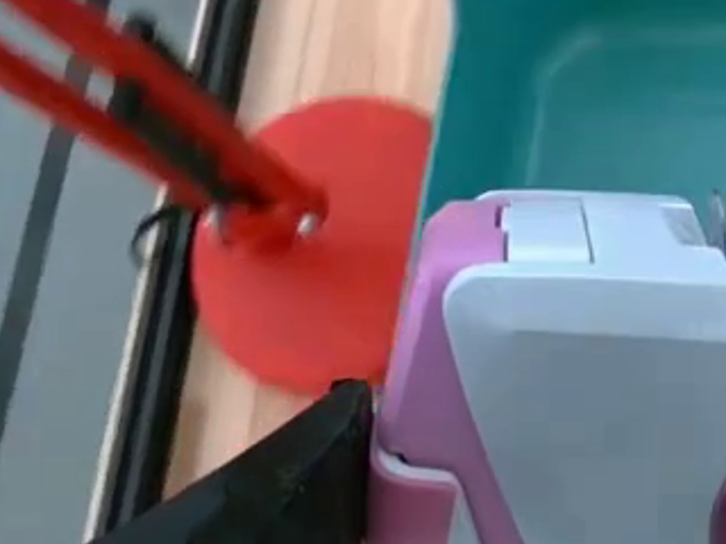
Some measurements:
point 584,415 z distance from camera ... 7.8 centimetres
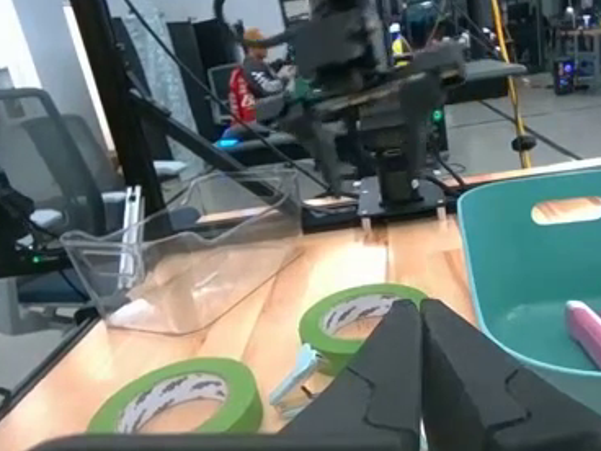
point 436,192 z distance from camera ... 76.9 centimetres
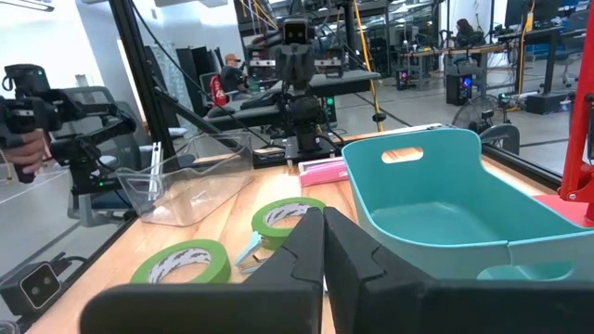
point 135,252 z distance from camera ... 48.0 centimetres
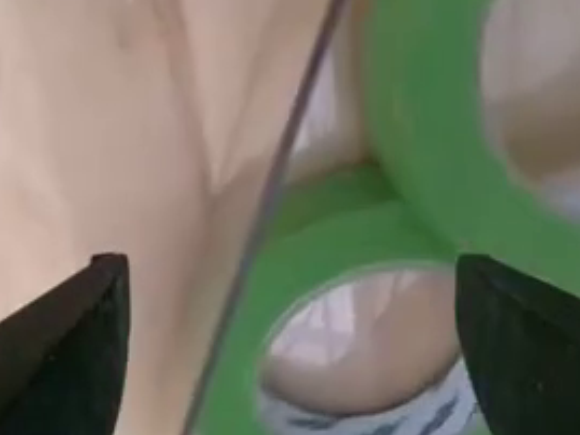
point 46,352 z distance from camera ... 7.2 centimetres
